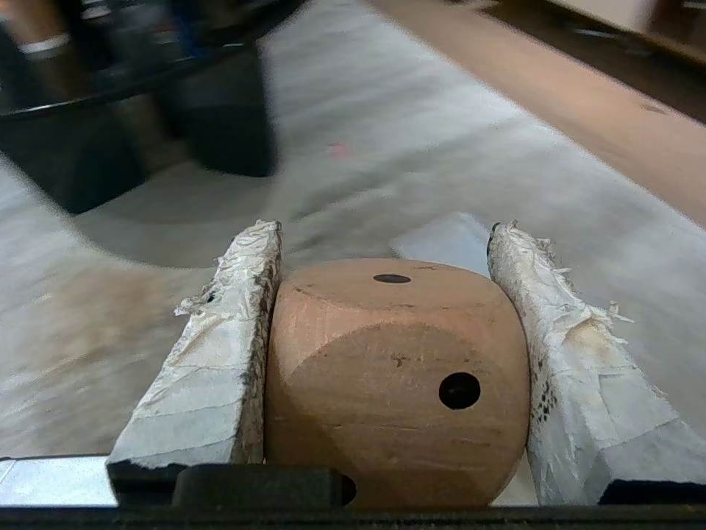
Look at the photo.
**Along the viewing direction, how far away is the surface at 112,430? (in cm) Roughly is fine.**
Approximately 80 cm.

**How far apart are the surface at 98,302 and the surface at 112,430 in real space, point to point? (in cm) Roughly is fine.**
approx 32 cm

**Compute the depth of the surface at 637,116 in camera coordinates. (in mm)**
It's 1256 mm away.

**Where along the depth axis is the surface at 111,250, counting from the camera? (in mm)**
It's about 1105 mm away.

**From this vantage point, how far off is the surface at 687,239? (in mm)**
Its depth is about 954 mm.

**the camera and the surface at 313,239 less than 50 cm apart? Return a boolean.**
False

